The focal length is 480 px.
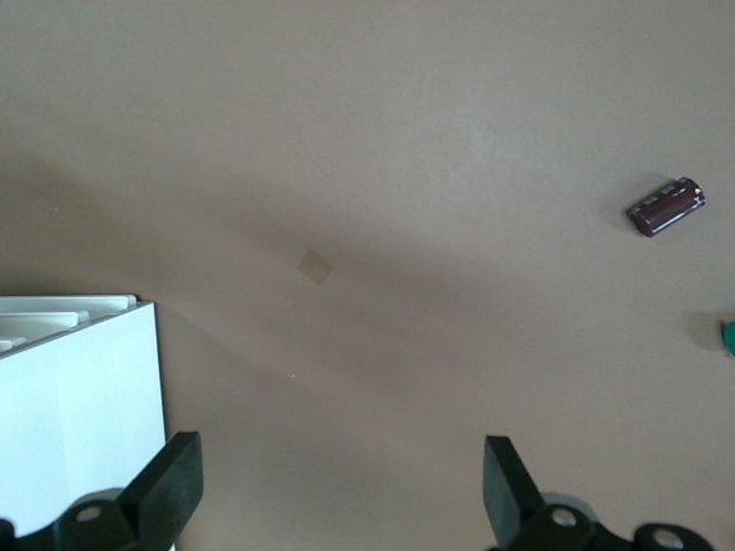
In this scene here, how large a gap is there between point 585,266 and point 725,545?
321mm

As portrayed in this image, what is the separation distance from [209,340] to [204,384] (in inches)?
1.98

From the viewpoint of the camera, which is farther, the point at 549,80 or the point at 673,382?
the point at 673,382

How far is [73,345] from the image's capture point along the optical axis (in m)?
0.380

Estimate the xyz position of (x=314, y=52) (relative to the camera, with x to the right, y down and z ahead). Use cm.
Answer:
(-4.8, -20.3, 43.5)

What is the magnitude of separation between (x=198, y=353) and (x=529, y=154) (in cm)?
38.1

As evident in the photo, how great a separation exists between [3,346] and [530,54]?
47.4 cm

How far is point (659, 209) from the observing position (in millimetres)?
400

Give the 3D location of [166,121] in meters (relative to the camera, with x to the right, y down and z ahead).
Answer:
(-0.194, -0.149, 0.464)

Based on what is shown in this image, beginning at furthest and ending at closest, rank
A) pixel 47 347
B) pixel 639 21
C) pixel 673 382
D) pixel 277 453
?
pixel 277 453 > pixel 673 382 > pixel 639 21 > pixel 47 347

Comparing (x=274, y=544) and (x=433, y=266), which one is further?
(x=274, y=544)

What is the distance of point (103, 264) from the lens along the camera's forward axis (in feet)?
1.637

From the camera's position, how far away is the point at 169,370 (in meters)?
0.512

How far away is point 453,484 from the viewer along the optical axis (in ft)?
1.630

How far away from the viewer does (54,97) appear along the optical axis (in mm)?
473

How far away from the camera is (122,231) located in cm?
49.0

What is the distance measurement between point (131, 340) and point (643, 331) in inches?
18.95

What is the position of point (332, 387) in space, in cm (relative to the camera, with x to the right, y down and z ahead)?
(-3.5, 11.4, 49.3)

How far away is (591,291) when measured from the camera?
1.453 feet

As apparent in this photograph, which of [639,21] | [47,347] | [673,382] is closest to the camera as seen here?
[47,347]

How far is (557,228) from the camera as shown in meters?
0.436

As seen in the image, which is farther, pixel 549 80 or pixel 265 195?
pixel 265 195

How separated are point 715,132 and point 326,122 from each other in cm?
34.2
